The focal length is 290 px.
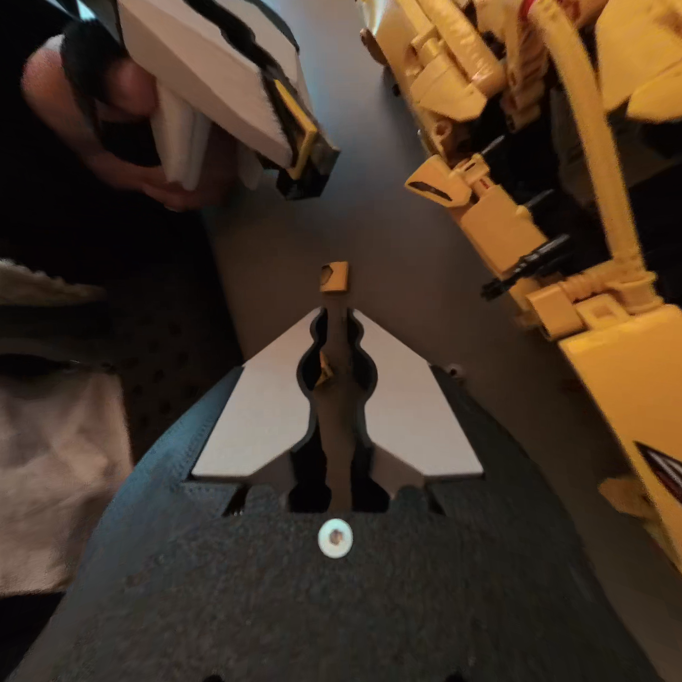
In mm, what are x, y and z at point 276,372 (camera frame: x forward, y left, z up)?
(92, 21, -10)

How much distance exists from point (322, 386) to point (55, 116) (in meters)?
0.197

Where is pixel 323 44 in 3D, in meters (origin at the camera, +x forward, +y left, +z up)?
(0.187, 0.011, 0.194)

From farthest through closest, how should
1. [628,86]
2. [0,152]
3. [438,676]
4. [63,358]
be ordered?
[63,358] > [0,152] > [628,86] > [438,676]

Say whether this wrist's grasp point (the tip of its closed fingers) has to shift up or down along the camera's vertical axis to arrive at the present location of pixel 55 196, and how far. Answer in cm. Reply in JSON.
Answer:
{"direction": "up", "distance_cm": 7.9}

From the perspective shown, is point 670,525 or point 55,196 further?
point 55,196

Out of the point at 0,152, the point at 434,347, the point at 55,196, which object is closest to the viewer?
the point at 434,347

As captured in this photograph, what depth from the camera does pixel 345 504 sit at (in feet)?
0.471

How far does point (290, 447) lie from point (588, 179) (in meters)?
0.130

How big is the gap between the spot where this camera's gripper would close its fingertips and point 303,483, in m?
0.094

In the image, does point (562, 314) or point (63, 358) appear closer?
point (562, 314)

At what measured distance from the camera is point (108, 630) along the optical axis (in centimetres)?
4.0

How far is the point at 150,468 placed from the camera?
2.55 inches

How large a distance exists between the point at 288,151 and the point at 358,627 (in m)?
0.110

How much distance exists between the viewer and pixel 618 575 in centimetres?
9.9

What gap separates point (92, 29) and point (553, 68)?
15.0cm

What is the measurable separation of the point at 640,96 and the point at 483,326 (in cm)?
8.1

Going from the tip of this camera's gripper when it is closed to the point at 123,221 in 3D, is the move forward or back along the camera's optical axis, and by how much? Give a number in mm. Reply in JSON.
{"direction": "forward", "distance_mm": 69}

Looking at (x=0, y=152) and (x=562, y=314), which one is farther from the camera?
(x=0, y=152)

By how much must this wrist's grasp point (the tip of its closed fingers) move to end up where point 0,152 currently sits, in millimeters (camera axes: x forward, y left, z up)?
(9, 191, 91)

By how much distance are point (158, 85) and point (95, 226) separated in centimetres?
16.4

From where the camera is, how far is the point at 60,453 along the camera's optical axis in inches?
7.97

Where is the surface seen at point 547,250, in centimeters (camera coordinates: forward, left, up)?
(7.9, -5.7, 2.5)

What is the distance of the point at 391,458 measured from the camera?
67 mm

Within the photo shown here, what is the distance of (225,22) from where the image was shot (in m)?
0.111

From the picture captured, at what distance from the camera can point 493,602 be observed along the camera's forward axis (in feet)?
0.139

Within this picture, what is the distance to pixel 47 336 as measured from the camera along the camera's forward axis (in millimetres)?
231
